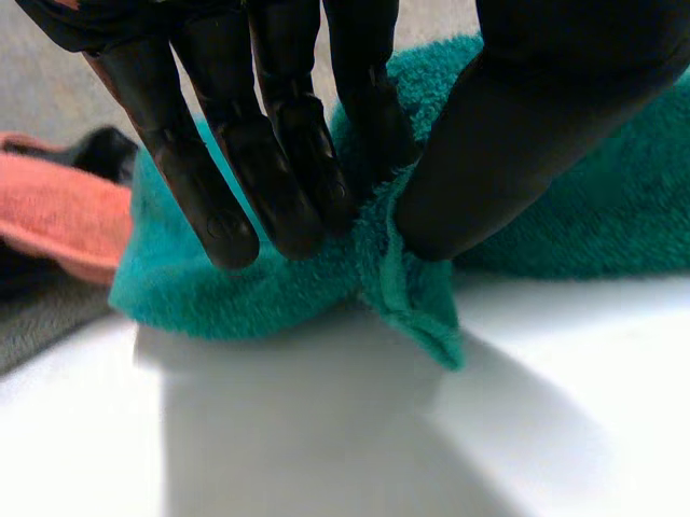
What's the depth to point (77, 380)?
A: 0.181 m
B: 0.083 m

A: 0.181 m

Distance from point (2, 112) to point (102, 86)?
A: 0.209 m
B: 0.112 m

B: 0.112 m

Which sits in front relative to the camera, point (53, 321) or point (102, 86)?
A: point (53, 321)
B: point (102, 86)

A: point (53, 321)

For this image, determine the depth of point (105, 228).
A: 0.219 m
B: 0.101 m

A: 0.219 m

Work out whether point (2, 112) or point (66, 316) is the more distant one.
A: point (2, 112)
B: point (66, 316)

A: point (2, 112)

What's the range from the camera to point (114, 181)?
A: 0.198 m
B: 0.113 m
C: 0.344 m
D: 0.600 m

C: 0.344 m

